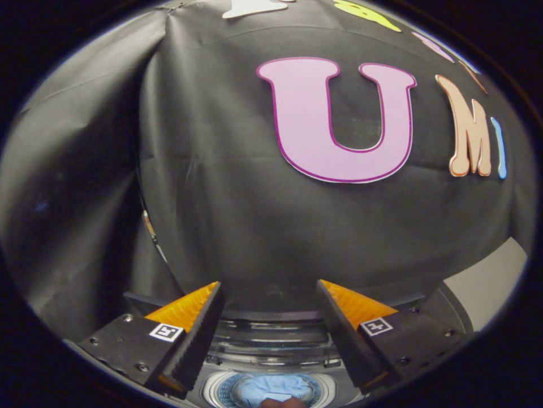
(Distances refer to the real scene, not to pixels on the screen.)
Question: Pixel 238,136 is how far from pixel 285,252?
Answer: roughly 28.1 centimetres

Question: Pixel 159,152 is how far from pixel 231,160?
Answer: roughly 13.6 centimetres

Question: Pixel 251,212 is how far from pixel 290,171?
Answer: roughly 11.8 centimetres

